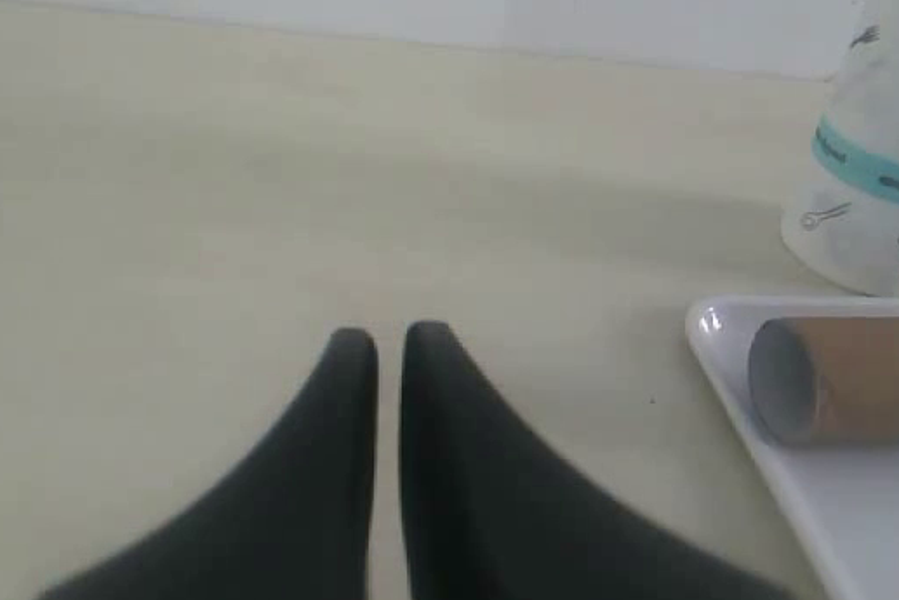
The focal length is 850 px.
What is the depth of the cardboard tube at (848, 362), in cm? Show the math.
True size: about 4.5 cm
Opposite edges: (848, 318), (849, 441)
Size in pixels = sqrt((849 - 848)^2 + (441 - 318)^2) = 123 px
Distance = focal length * true size / size in pixels = 850 * 4.5 / 123 = 31.1 cm
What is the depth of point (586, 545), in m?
0.065
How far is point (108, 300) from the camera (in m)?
0.389
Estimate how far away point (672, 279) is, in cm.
43.7
